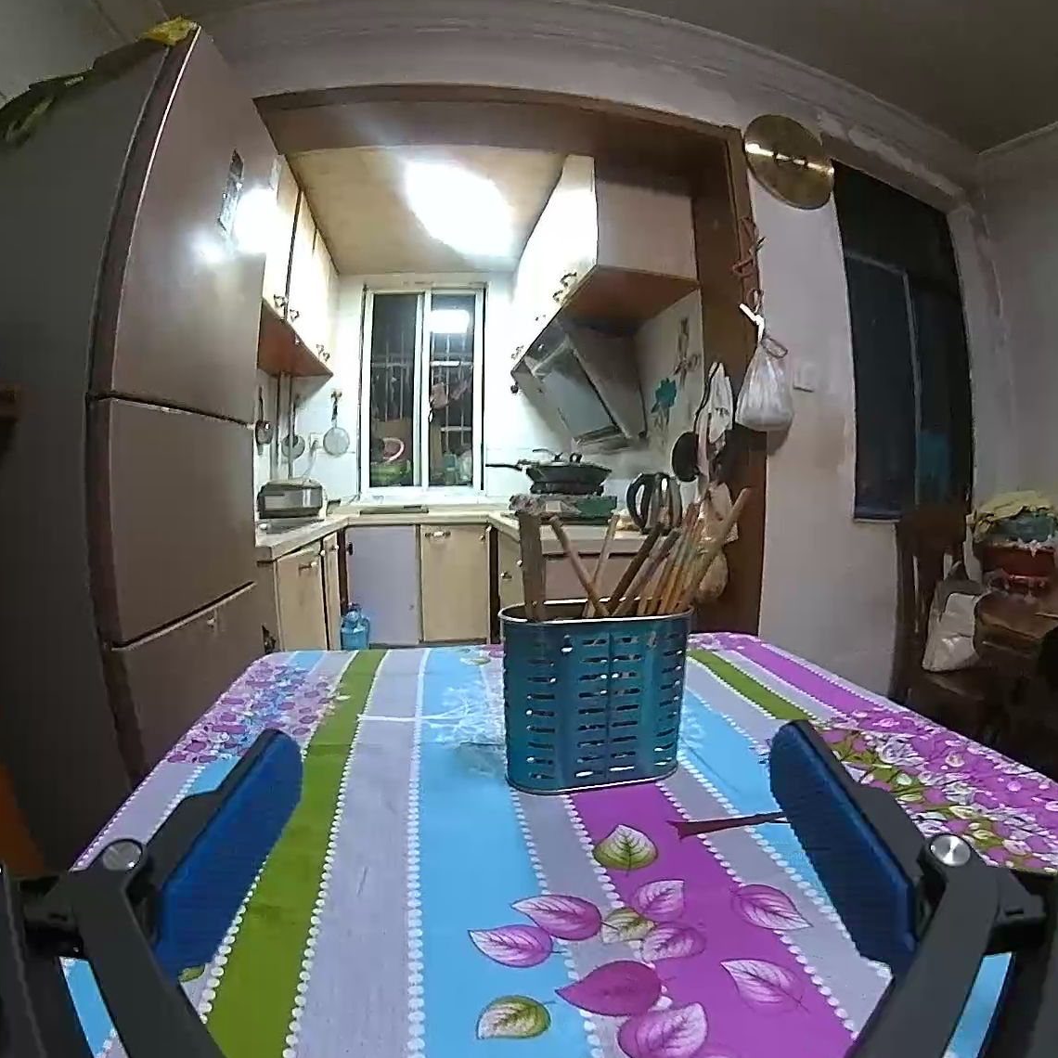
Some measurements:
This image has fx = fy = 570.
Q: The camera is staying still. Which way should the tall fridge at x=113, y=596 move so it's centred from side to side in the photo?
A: right
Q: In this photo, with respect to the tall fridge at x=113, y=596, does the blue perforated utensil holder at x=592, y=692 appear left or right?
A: right
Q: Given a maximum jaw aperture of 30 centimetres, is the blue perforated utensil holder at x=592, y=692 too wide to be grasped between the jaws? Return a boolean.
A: false
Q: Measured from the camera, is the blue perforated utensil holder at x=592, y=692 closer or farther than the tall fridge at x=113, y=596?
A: closer
